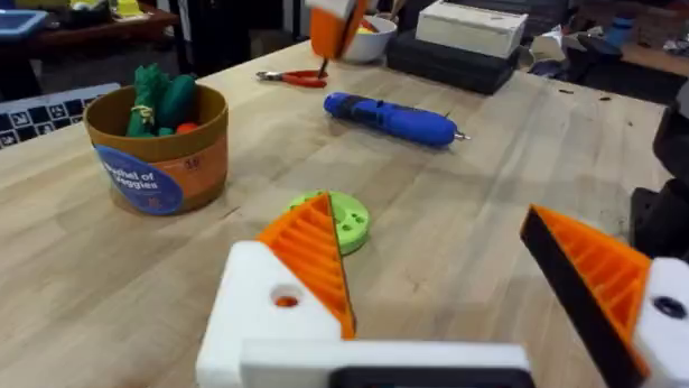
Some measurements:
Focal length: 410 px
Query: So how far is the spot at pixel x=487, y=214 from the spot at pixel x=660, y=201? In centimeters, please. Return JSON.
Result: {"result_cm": 16.5}
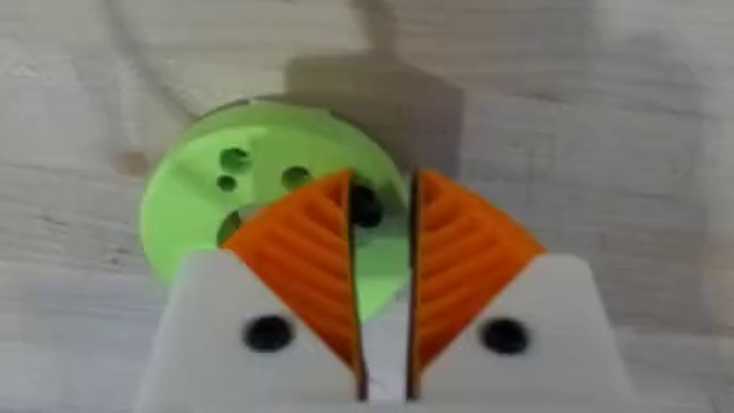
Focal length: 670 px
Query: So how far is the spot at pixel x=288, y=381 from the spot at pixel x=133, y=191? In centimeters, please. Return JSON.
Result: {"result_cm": 14.4}
